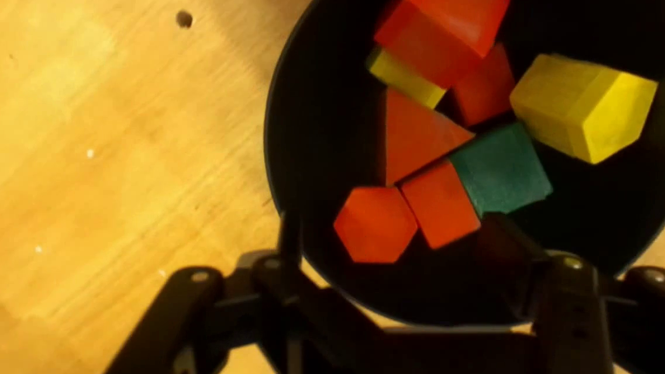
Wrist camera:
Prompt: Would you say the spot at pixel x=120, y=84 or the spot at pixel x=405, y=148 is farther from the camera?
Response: The spot at pixel x=120, y=84 is deeper.

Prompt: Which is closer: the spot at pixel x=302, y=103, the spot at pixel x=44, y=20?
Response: The spot at pixel x=302, y=103 is closer.

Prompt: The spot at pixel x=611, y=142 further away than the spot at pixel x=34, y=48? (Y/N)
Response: N

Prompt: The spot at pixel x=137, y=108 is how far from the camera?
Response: Roughly 0.255 m from the viewpoint.

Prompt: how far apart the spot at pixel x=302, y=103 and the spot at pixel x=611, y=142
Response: I get 0.134 m.

